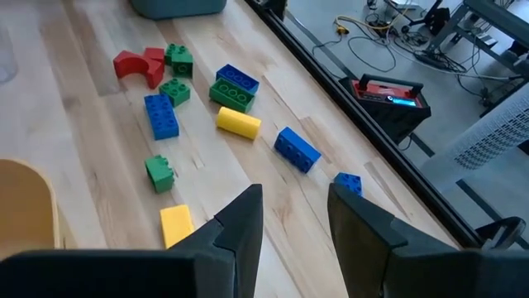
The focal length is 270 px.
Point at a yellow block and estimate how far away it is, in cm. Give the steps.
Position in the image: (240, 123)
Edge pixels: (218, 115), (258, 130)
Apparent size = √((258 − 218)² + (130 − 115)²) = 43 px
Real size ≈ 5.9 cm
Distance = focal length × real size / apparent size = 270 × 5.9 / 43 = 37.0 cm
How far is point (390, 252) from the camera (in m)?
0.059
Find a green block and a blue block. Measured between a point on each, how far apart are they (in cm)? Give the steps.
Green block: pixel (226, 93), depth ≈ 42.1 cm
Blue block: pixel (291, 145), depth ≈ 37.4 cm
Difference across the image ≈ 12.6 cm
Depth difference = 42.1 − 37.4 = 4.7 cm
Total distance = √(difference across the image² + depth difference²) = √(12.6² + 4.7²) = 13.4 cm
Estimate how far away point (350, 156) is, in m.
0.428
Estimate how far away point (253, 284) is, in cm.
8.5
